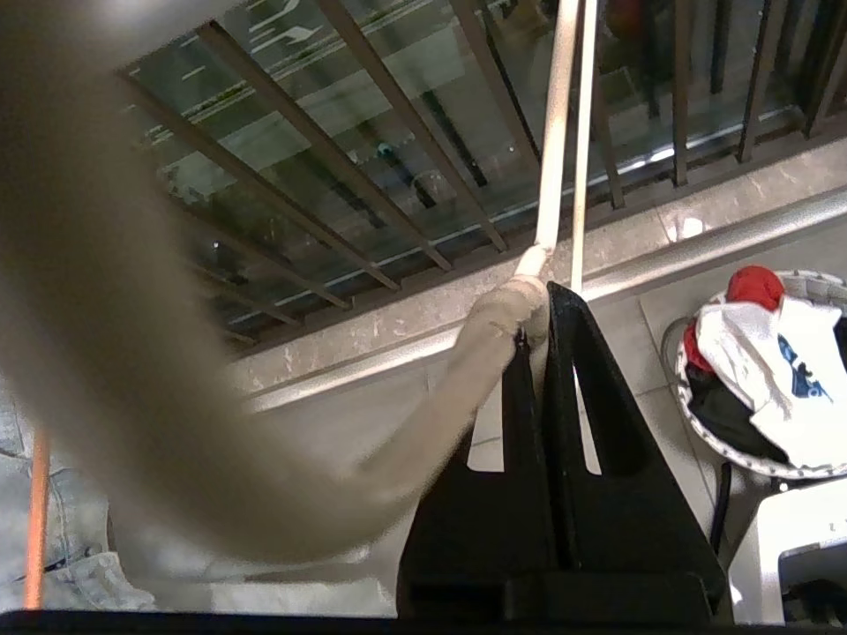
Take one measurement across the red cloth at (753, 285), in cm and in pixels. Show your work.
True size ≈ 8.6 cm
Edge pixels: (730, 280), (782, 292)
Size in pixels = √((782 - 730)² + (292 - 280)²) = 53 px
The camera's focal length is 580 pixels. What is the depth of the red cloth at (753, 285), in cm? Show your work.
Distance = focal length × true size / size in pixels = 580 × 8.6 / 53 = 94.1 cm
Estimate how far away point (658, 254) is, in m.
1.173
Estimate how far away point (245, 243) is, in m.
1.051
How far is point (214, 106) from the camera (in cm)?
74.5
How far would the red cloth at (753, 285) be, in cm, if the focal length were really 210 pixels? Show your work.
Distance = focal length × true size / size in pixels = 210 × 8.6 / 53 = 34.1 cm
